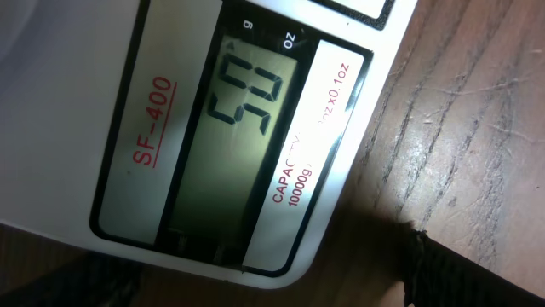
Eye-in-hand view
<question>Tell me whether the scale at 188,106 is left or right of the end effector.</question>
<answer>left</answer>
<question>how far the display at 252,73 from gripper fingers
Roughly is fine. Don't use digits.</question>
<answer>two inches</answer>
<question>The scale is how far from the camera? Roughly is fine. Don't use digits.</question>
<answer>three inches</answer>
<question>I'm the arm. In my wrist camera, how far is the scale above or below where I'm pointing? Roughly is fine. Don't use digits.</question>
<answer>up: two inches</answer>
